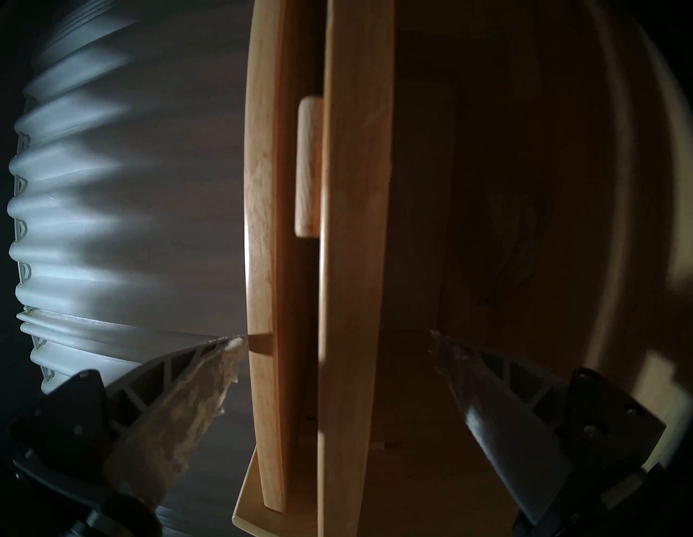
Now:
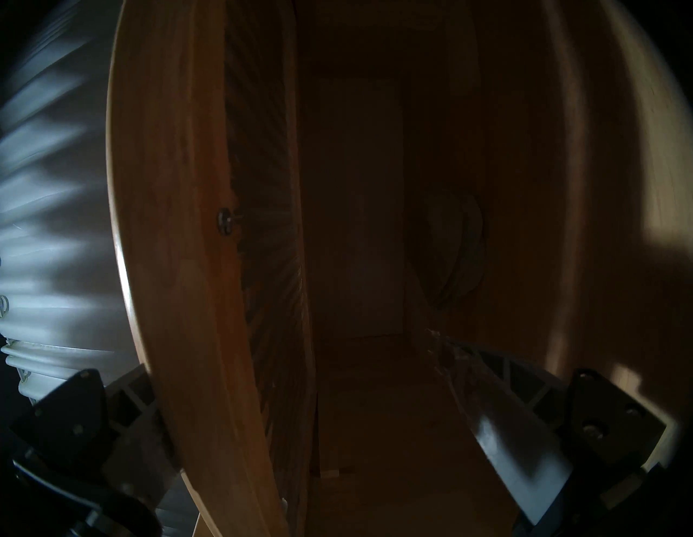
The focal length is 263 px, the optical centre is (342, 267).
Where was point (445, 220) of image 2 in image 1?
[504, 215]
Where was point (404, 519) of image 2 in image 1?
[448, 492]
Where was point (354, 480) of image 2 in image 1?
[398, 454]
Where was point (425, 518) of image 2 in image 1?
[468, 492]
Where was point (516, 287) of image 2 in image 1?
[565, 281]
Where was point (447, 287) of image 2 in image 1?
[497, 280]
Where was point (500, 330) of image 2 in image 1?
[546, 322]
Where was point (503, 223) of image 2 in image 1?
[556, 222]
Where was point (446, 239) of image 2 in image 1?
[503, 233]
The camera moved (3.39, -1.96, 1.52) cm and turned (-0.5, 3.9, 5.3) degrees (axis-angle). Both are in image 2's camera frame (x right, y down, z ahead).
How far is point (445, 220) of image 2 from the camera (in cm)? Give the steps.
Same point in image 1: (504, 215)
Lens distortion: too large to triangulate
Depth by eye ≈ 19.2 cm
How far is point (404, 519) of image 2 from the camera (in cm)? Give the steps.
Same point in image 1: (448, 492)
Lens distortion: too large to triangulate
Depth by eye ≈ 14.1 cm
